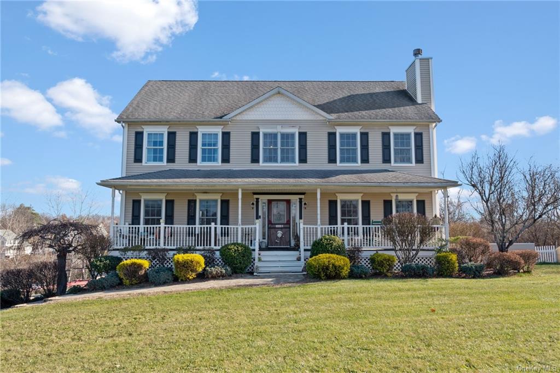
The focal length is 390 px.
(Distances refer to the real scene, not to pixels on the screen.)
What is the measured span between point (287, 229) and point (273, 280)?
4.92 meters

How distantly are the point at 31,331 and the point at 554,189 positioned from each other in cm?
2250

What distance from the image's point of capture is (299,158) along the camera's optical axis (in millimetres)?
16859

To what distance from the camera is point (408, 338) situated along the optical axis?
245 inches

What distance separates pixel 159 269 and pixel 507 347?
31.5 feet

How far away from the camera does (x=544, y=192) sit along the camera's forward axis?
20.2 metres

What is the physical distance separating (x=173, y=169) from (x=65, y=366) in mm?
11523

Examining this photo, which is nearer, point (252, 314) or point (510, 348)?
point (510, 348)

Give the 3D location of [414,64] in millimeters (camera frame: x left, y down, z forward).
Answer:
(-6557, -5942, 18828)

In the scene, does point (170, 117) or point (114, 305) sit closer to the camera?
point (114, 305)

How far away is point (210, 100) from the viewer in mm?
18547

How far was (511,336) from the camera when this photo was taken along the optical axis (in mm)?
6262

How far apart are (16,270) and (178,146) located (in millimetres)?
7480

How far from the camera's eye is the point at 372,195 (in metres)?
16.5

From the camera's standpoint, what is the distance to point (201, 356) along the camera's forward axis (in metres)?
5.80

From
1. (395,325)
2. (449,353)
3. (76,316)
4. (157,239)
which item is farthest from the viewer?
(157,239)

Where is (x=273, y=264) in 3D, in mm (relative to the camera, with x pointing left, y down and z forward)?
(248, 2830, 14000)

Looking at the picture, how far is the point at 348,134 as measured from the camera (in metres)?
17.2

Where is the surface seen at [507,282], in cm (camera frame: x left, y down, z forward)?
(-623, 263, 1056)

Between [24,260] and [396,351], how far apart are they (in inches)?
962

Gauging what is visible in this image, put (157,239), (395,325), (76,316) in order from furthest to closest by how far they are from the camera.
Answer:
(157,239), (76,316), (395,325)

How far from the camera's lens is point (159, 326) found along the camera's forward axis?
288 inches

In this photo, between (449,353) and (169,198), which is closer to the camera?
(449,353)
